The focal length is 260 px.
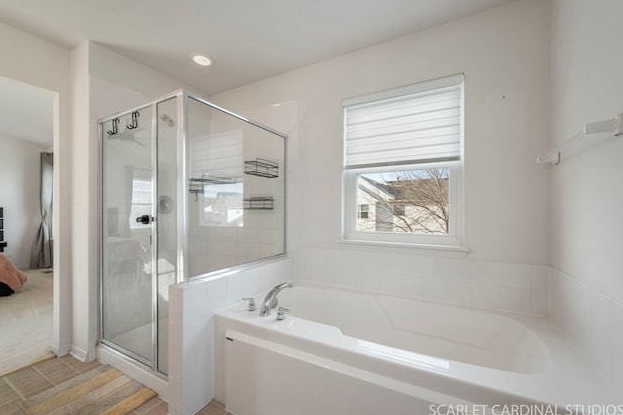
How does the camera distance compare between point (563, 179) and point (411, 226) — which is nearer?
point (563, 179)

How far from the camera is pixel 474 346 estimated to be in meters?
1.68

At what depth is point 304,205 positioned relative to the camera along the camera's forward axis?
2.40 m

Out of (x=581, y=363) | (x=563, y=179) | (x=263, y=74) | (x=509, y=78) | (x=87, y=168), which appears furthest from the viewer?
(x=263, y=74)

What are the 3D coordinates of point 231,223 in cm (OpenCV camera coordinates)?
(-71, 14, 233)

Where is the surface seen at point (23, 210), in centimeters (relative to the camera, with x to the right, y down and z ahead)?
(-554, 6, 508)

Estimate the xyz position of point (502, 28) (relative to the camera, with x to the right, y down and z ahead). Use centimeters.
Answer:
(123, -115, 167)

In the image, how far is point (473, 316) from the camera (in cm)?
169

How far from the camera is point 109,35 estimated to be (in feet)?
6.48

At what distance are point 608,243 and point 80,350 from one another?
129 inches

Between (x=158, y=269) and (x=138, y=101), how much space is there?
1.54 m

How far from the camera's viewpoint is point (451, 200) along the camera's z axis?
1886 mm

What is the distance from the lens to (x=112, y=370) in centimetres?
185

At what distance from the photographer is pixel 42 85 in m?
1.99

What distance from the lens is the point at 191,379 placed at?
150 cm

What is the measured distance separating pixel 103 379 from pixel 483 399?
223cm

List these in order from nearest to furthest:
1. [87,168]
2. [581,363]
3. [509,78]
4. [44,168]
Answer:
[581,363] < [509,78] < [87,168] < [44,168]

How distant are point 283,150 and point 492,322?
210 centimetres

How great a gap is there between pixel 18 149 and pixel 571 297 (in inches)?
315

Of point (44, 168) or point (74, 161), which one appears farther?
point (44, 168)

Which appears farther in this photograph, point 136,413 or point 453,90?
point 453,90

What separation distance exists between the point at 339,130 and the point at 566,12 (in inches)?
57.7

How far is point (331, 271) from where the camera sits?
7.43 feet
